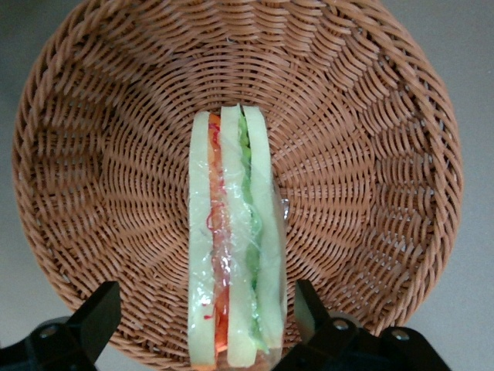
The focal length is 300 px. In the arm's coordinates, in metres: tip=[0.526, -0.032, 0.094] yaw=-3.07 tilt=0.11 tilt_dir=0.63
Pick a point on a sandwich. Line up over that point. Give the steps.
Sandwich: pixel (231, 255)
Spot straight below the gripper: (226, 285)
Error right in the picture ≈ 0.005 m
Error up in the picture ≈ 0.022 m
Picture right, in the arm's axes = (cos(yaw), sin(yaw)) = (cos(-3.07), sin(-3.07)) = (-0.997, -0.072)
Picture up, in the arm's axes = (-sin(yaw), cos(yaw)) = (0.072, -0.997)
Move = error right · picture right + error up · picture up = 0.005 · (-0.997, -0.072) + 0.022 · (0.072, -0.997) = (-0.003, -0.022) m
Goal = tip + move = (0.526, -0.032) + (-0.003, -0.022) = (0.523, -0.054) m
Length of the move = √((-0.003)² + (-0.022)²) = 0.022 m
Lined up to begin with (within 0.02 m)? 0.022 ≥ 0.02, so no
